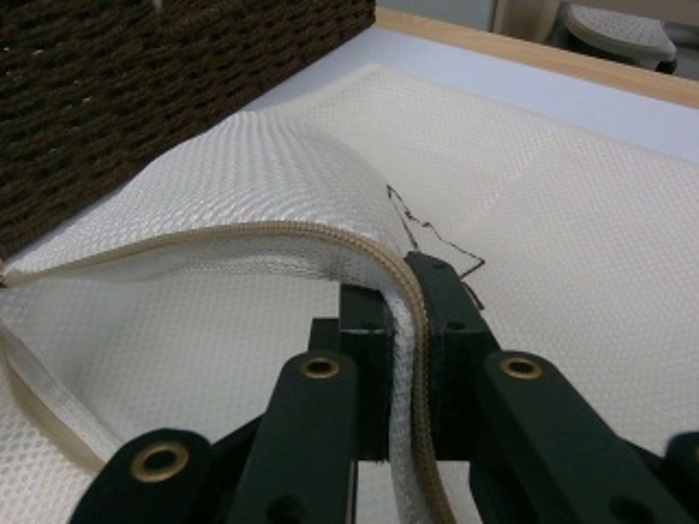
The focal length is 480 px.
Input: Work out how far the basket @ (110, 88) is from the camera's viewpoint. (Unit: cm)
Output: ~25 centimetres.
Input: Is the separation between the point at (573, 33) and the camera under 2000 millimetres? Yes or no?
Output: Yes.
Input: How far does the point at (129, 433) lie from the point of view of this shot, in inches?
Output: ~7 inches.
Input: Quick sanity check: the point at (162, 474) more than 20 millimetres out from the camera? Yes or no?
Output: Yes.
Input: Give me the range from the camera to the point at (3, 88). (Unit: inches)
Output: ~8 inches.
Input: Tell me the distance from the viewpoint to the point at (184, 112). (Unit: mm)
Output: ~299 millimetres.
